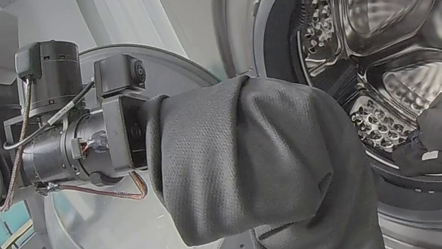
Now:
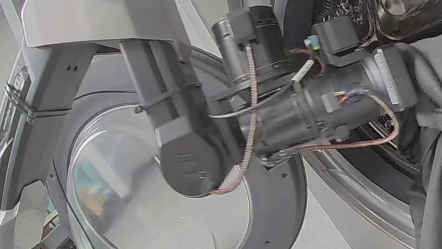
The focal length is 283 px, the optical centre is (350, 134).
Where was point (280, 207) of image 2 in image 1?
hidden
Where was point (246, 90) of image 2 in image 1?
moved
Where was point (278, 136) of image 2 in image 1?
moved
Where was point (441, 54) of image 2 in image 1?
moved
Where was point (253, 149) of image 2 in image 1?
moved
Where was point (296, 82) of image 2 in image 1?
moved
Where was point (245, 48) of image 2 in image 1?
moved
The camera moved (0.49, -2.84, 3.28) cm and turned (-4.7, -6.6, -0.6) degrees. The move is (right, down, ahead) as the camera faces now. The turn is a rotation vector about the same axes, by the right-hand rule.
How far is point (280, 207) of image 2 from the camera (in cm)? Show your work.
Match in image 1: hidden, so can't triangulate
Depth ≈ 40.1 cm
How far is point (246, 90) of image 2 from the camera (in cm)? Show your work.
Match in image 1: it moved, so can't triangulate
Depth ≈ 21.6 cm
